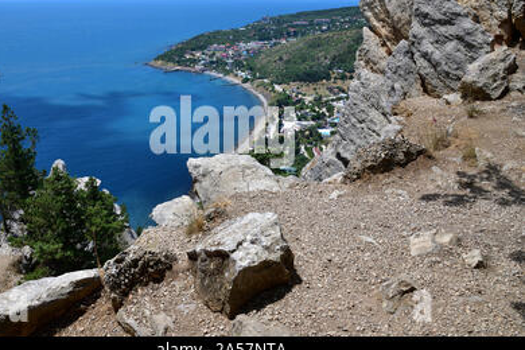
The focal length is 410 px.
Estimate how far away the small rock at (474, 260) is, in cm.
589.6
